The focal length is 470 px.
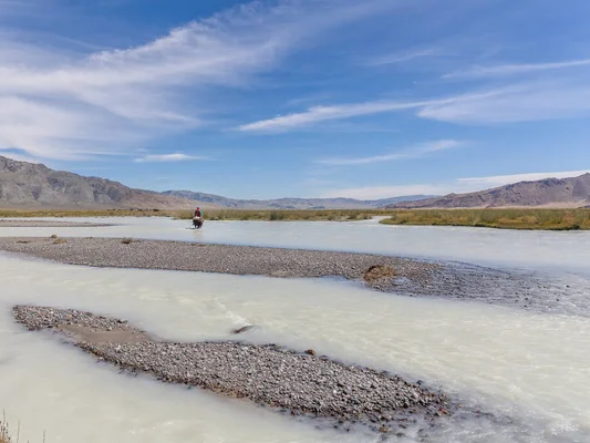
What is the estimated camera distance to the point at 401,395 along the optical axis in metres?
6.69

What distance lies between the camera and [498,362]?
321 inches

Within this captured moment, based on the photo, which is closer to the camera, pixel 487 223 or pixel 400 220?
pixel 487 223

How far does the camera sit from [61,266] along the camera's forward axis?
2012cm

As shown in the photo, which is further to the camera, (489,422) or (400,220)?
(400,220)

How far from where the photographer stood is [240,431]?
5.80 metres

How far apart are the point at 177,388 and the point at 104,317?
500 cm

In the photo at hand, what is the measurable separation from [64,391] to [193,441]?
254cm

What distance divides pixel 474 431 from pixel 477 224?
45896 mm

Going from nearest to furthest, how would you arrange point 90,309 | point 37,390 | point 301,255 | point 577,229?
1. point 37,390
2. point 90,309
3. point 301,255
4. point 577,229

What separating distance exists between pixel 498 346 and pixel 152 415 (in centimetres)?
653

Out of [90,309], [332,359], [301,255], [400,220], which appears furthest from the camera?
[400,220]

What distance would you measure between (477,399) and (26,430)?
19.7 feet

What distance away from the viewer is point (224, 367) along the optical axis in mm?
7730

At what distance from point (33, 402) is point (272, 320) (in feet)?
18.0

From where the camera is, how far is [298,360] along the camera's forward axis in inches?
316

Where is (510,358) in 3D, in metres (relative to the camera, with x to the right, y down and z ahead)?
(3.86, 2.45, 8.39)

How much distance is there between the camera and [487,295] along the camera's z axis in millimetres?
13842

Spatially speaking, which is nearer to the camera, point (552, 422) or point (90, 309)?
point (552, 422)

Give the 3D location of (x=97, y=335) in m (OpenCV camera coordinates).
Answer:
(-4.15, 2.39, 9.75)

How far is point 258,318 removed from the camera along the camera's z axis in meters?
11.1

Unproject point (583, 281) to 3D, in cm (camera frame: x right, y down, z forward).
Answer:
(972, 204, 1581)

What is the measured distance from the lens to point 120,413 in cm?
621
